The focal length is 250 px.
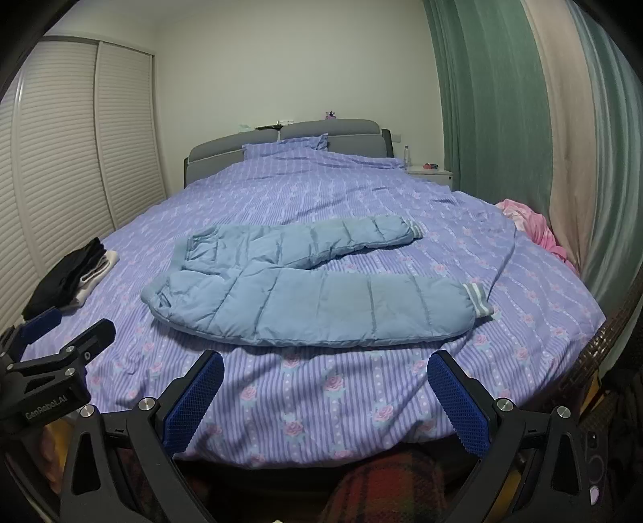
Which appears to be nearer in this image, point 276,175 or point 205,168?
point 276,175

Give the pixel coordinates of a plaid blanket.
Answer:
(386,483)

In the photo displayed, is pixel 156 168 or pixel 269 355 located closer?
pixel 269 355

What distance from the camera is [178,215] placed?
0.87 metres

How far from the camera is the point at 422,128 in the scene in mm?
1905

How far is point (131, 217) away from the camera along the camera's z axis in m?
1.63

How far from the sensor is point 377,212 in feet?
2.15

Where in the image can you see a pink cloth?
(535, 229)

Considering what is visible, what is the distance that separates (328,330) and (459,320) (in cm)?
16.2

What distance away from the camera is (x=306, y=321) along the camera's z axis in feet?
0.95

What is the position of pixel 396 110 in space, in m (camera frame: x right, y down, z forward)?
(0.686, -1.540, 1.835)

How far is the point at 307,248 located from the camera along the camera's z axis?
447 millimetres

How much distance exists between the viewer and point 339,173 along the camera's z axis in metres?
1.27

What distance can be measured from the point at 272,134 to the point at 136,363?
6.861 feet

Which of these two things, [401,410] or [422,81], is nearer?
[401,410]

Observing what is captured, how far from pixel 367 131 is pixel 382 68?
2.414 ft

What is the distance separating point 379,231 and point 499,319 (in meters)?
0.28

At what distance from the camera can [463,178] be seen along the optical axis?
5.443ft

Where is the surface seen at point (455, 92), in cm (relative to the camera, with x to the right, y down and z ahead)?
(109.3, -150.2, 137.5)
